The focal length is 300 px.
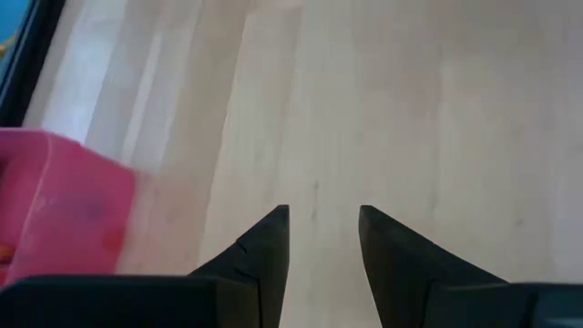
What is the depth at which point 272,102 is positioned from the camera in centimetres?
21.0

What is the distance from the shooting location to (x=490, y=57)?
0.169 metres

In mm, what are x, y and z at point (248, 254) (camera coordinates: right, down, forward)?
(-11, 20, 68)

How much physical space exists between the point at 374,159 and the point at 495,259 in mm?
77

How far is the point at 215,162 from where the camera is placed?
212 millimetres

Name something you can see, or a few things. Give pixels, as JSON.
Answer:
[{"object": "tray", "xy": [63, 210]}]

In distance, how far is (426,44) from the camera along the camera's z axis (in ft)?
0.602

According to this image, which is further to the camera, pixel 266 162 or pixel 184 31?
pixel 184 31

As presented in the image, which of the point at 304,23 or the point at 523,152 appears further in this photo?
the point at 304,23

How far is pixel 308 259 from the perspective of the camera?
172 millimetres

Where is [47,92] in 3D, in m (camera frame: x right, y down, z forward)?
(-0.259, -0.078, 0.307)

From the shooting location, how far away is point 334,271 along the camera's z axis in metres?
0.165

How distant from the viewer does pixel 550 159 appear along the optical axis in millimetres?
146

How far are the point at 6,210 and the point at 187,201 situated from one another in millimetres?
185

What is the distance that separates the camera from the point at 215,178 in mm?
209

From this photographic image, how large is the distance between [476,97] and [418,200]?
0.067m

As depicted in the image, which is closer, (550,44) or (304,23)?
(550,44)

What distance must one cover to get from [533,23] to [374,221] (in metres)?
0.167
